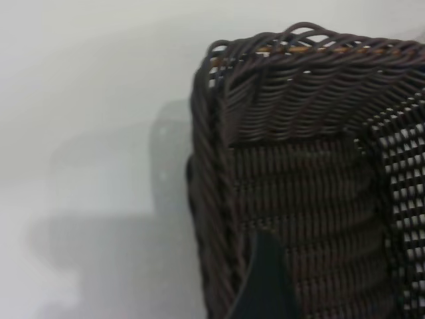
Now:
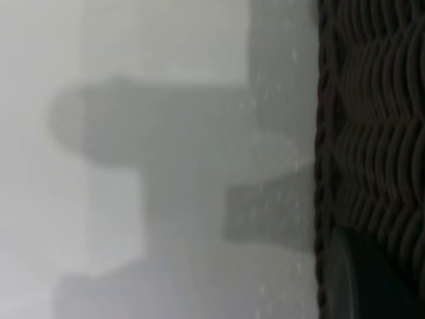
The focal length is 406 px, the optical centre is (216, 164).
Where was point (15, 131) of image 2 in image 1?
[22, 276]
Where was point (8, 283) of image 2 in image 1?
out of view
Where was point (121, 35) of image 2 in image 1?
[95, 215]
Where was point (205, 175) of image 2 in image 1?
[142, 304]
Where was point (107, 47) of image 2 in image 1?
[85, 222]
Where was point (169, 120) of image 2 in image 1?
[121, 267]
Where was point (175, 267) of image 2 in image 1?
out of view
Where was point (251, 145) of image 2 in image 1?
[173, 283]
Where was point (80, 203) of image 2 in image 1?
out of view
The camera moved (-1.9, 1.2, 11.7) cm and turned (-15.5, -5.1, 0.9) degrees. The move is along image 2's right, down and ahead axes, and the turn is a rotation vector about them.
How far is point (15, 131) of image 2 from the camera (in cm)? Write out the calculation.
In image 1: (22, 276)
Lens distortion: small
Without the rotation = (22, 276) rotated by (15.5, 5.1, -0.9) degrees = (72, 164)
Shift in x = 72 - 15 = 57 px
Pixels from centre = 72 - 216 = -144 px
Depth = (focal length * move right - pixels from centre * move ahead) / shift = (406 * (-1.9) - (-144) * 11.7) / 57 = (-771.4 - (-1684.8)) / 57 = 913.4 / 57 = 16.0 cm
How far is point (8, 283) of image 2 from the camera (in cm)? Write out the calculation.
In image 1: out of view, so can't triangulate
Depth by eye ≈ 16.6 cm
